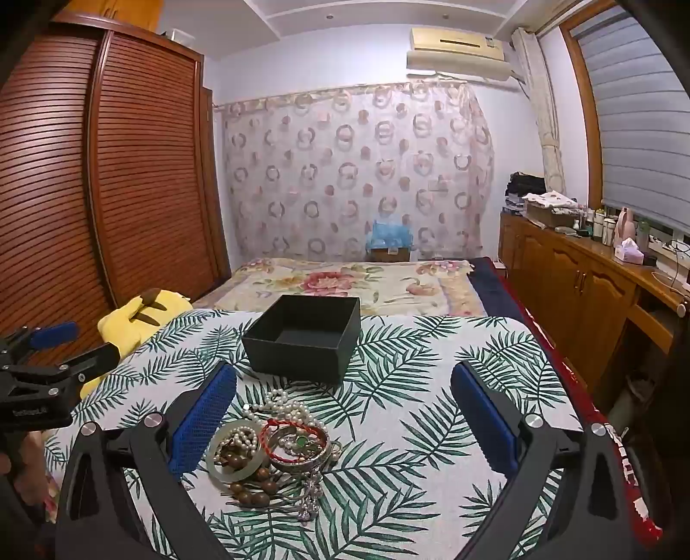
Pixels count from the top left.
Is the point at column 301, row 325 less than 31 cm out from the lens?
No.

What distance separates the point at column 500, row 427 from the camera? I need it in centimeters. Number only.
6.4

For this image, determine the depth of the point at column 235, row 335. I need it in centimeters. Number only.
43.1

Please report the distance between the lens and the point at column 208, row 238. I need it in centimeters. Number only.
135.8

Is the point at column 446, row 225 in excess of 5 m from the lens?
No.

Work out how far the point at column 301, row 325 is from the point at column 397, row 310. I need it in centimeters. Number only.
66.5

